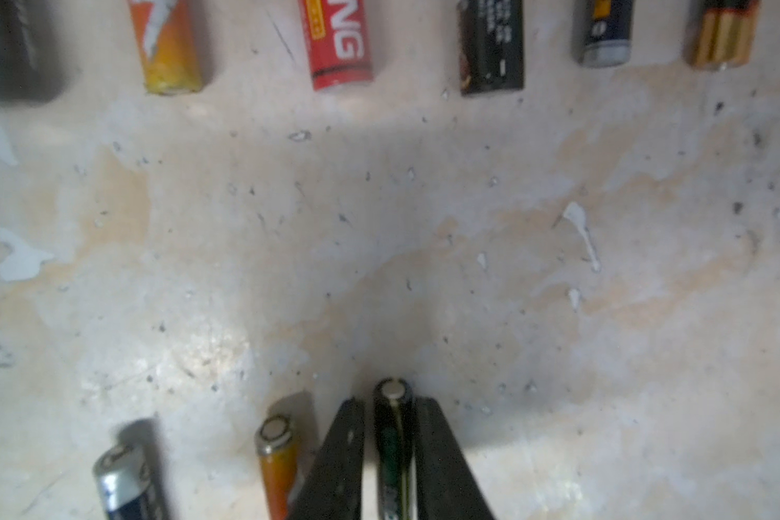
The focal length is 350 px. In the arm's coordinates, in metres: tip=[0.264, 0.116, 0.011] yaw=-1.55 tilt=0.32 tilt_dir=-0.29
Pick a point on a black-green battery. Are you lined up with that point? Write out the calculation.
Black-green battery: pixel (394, 462)
Where the gripper would land: (391, 425)
Offset right in the image ≈ 0.000 m
Offset up in the image ≈ -0.006 m
Image right, in the arm's axes = (cos(yaw), sin(yaw)) = (cos(-1.55), sin(-1.55)) = (0.021, -1.000)
Image up, in the arm's axes = (-sin(yaw), cos(yaw)) = (1.000, 0.021)
Move = offset right × image right + offset up × image up = 0.000 × (0.021, -1.000) + (-0.006) × (1.000, 0.021) = (-0.006, 0.000) m
Target = tip + move = (0.264, 0.116) + (-0.006, 0.000) = (0.258, 0.116) m
Length of the move = √((-0.006)² + 0.000²) = 0.006 m
Lined up (within 0.02 m)? 0.006 < 0.02, so yes
